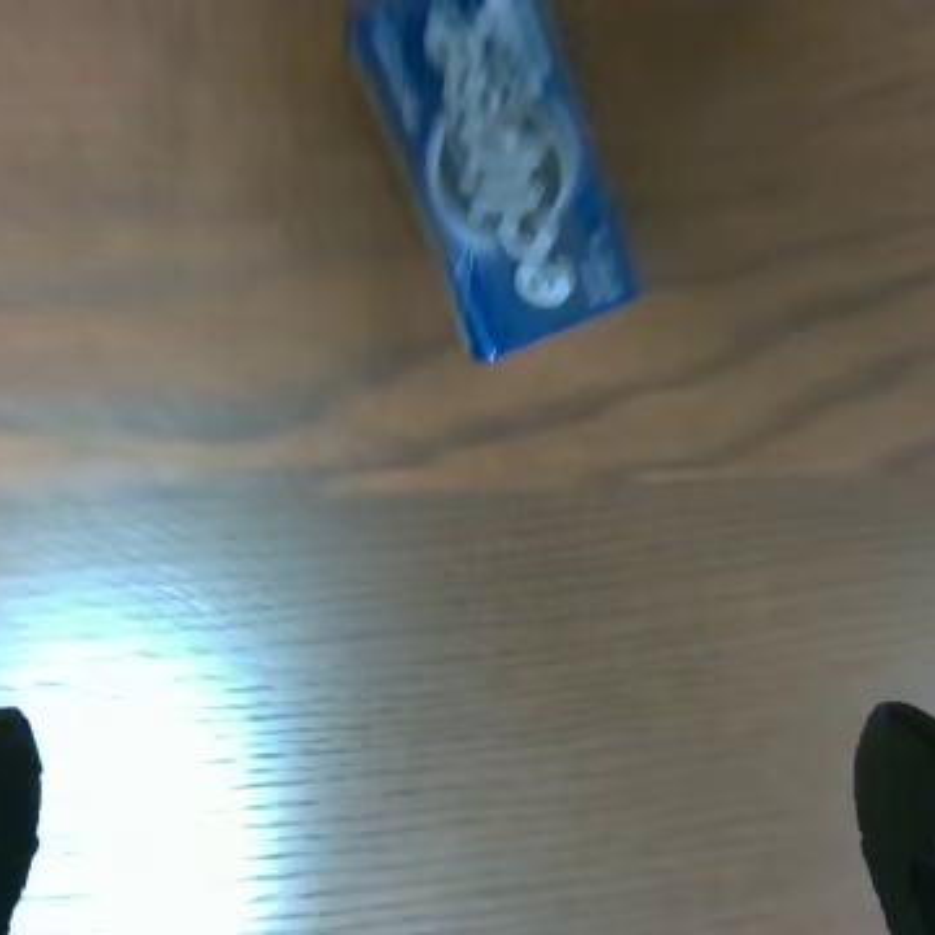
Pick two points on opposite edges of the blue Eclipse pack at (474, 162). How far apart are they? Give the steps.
Real span ~ 3.7 cm
Edge pixels: (413, 187), (582, 120)
Span in pixels = sqrt((582 - 413)**2 + (187 - 120)**2) = 182 px
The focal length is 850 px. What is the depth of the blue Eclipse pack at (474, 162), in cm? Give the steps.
Distance = focal length * real span / span in pixels = 850 * 3.7 / 182 = 17.3 cm
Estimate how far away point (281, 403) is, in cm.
19.9
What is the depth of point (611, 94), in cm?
19.5
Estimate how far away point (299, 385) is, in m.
0.20
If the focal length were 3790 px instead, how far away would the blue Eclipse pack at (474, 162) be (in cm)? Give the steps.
Distance = focal length * real span / span in pixels = 3790 * 3.7 / 182 = 77.0 cm
